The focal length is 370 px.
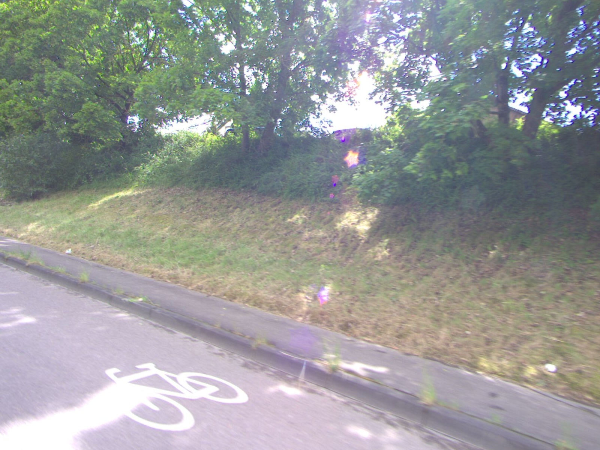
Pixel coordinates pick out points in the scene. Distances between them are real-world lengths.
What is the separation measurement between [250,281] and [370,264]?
2476 mm

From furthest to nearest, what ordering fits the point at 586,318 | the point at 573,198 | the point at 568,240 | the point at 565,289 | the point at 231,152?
the point at 231,152, the point at 573,198, the point at 568,240, the point at 565,289, the point at 586,318

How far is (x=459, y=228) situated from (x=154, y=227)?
8.49 m

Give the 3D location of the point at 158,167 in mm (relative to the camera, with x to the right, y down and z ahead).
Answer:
(-5997, -2368, 16282)

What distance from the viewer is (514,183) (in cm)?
861

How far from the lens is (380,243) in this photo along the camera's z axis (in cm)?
832

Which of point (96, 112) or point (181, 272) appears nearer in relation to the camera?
point (181, 272)

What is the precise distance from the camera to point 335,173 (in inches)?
476

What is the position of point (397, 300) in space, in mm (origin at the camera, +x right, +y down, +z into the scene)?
(1621, 1210, 6038)

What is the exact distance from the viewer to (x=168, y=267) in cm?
837

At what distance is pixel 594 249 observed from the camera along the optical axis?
6673mm

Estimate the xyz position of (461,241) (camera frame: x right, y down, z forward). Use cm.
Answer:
(350, 35, 781)

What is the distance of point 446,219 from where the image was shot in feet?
28.9

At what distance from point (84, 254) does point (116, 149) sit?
12.9 meters

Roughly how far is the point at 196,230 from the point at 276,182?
340 centimetres

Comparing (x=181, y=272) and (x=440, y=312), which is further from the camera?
(x=181, y=272)

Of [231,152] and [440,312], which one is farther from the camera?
[231,152]

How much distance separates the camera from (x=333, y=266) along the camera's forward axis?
7.67 meters

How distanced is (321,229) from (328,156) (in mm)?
4438

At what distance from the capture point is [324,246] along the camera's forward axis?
339 inches

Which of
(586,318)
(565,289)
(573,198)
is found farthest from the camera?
(573,198)

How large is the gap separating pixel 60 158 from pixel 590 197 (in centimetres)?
2443

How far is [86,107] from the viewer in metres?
16.0
